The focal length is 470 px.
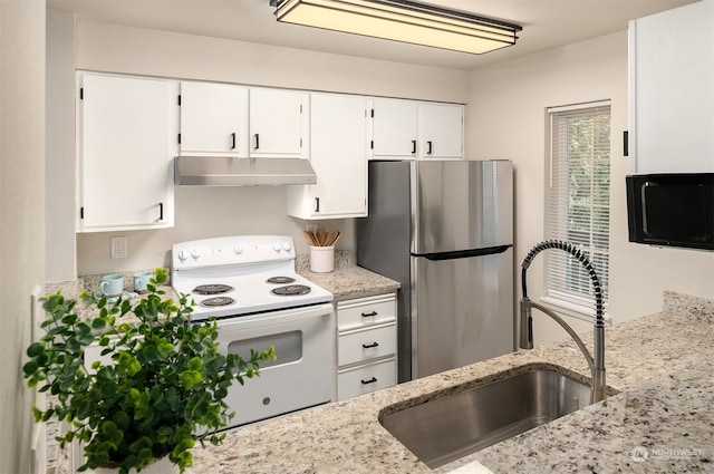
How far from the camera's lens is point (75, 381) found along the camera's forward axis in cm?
62

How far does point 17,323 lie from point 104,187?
2339 millimetres

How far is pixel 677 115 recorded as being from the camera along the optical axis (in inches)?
60.1

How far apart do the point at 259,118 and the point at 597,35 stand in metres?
2.19

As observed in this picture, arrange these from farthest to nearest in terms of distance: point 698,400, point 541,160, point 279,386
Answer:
point 541,160 → point 279,386 → point 698,400

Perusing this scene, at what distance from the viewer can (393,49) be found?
3268 mm

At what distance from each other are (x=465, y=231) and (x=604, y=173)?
3.15 feet

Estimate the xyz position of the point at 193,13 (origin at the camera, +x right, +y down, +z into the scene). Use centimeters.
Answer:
(-88, -121, 256)

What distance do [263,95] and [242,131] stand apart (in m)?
0.27

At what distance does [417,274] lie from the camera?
10.1ft

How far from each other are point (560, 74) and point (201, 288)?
278 centimetres

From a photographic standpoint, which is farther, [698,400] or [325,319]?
[325,319]

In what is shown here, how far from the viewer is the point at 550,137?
339 cm

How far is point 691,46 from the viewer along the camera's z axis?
58.2 inches

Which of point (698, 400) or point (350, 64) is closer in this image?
point (698, 400)

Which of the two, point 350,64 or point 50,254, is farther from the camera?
point 350,64

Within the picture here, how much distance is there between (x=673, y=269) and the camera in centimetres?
264

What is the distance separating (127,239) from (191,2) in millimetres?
1470

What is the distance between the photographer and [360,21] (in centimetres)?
237

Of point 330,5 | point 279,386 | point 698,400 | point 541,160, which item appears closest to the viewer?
point 698,400

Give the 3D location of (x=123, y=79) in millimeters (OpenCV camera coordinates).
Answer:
(-1320, -888, 2676)

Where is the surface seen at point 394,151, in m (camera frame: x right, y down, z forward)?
(0.28, -0.65, 3.58)

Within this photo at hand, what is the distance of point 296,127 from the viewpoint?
3164 mm
